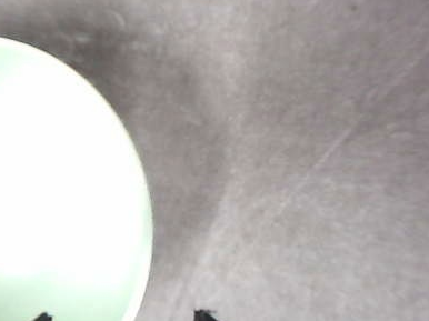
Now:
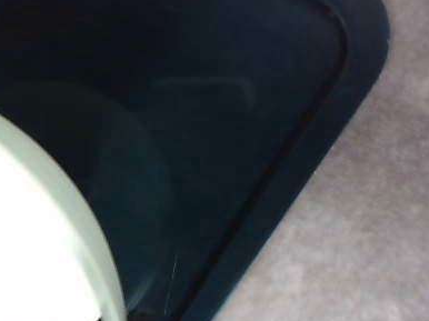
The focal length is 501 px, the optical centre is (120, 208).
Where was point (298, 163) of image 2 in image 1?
out of view
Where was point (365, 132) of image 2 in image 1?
out of view
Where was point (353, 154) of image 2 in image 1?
out of view
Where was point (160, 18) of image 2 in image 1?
out of view
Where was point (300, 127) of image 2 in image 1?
out of view
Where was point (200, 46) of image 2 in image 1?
out of view
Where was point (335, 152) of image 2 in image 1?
out of view
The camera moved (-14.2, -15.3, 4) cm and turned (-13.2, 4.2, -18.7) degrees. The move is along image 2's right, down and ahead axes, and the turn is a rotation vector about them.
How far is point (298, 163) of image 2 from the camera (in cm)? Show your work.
Same point in image 1: out of view, so can't triangulate
Depth ≈ 16.0 cm
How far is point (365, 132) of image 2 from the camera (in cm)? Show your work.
Same point in image 1: out of view, so can't triangulate
Depth ≈ 15.9 cm
